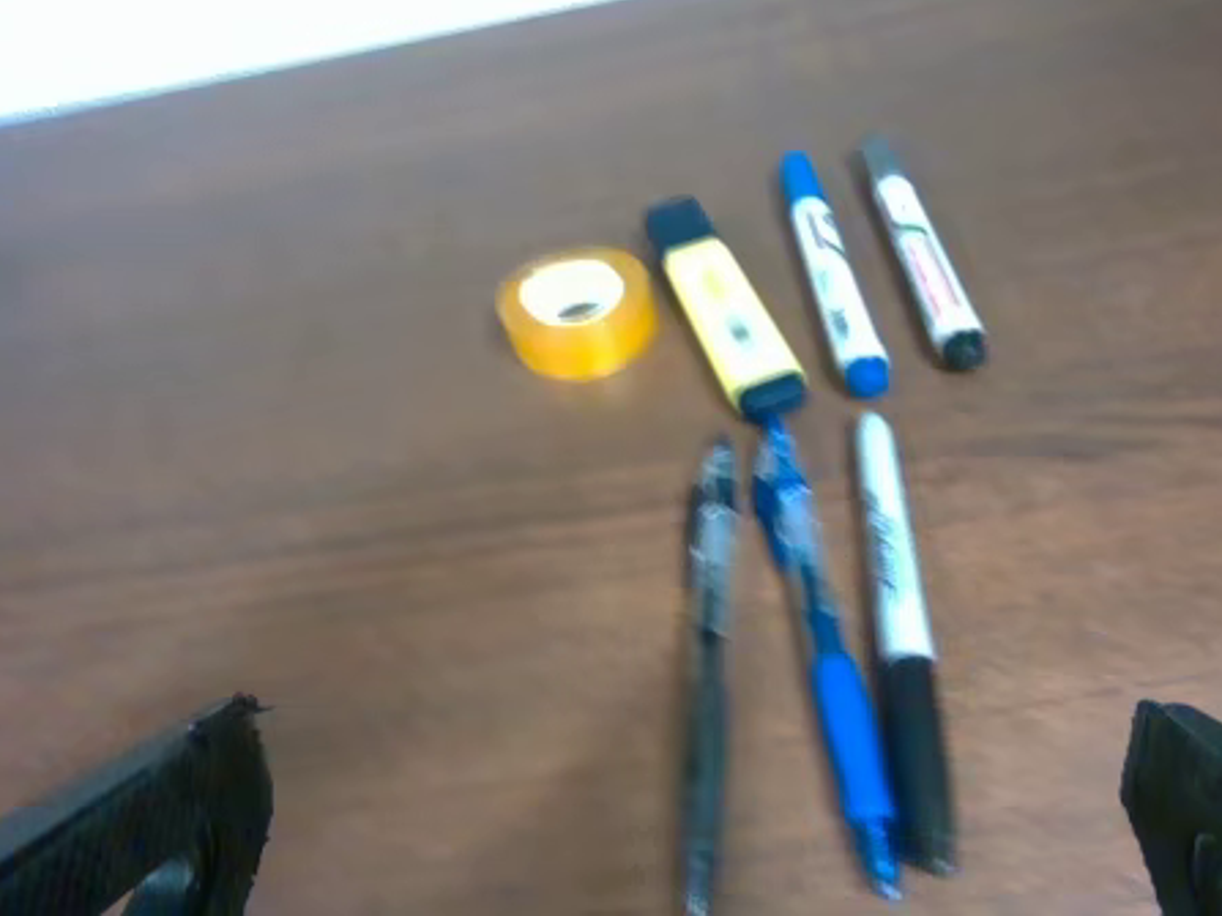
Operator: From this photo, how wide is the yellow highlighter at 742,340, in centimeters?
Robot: about 2.6 centimeters
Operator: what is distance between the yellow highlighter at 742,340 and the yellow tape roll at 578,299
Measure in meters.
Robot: about 0.067 meters
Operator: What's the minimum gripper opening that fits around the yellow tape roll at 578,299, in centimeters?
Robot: about 5.4 centimeters
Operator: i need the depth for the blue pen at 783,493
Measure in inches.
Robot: about 10.5 inches
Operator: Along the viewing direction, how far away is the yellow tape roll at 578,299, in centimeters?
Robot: about 32.9 centimeters
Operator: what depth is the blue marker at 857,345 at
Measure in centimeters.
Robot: about 29.5 centimeters
